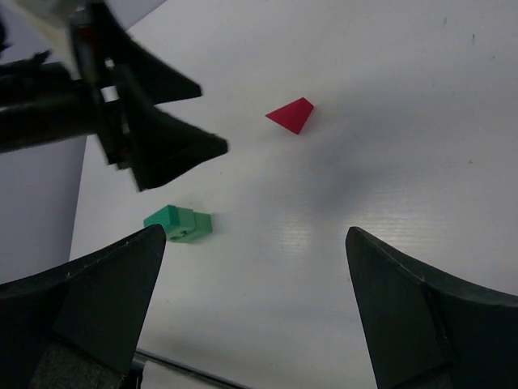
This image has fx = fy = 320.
Distance between end-effector fingertips and the red block at pixel (292, 117) (mm)? No need to be exact. Spell it out.
Answer: two hundred sixty-four millimetres
right shift needed to reach the green block at pixel (176, 220)?
Answer: no
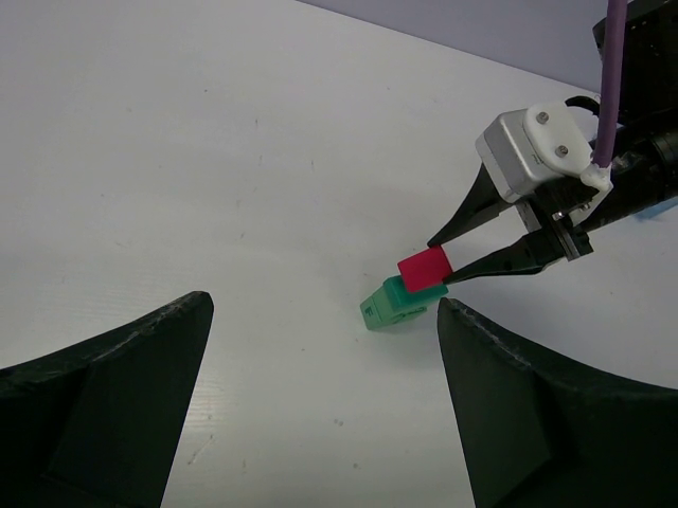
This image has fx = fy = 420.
Distance between end-effector fingertips and the red block at pixel (425, 270) (mm)? No need to be exact. Spell it out.
Answer: two hundred twenty-four millimetres
right shift needed to reach the small light green notched block at pixel (392, 306)?
Answer: yes
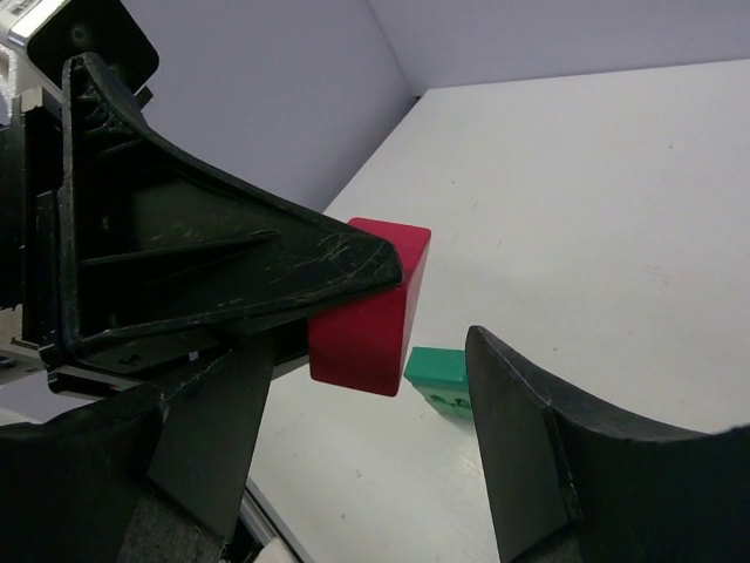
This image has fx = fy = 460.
Distance between end-effector fingertips and the small light green notched block at pixel (436, 370) (mm)? No need to be exact. Spell it out.
Answer: two hundred forty-nine millimetres
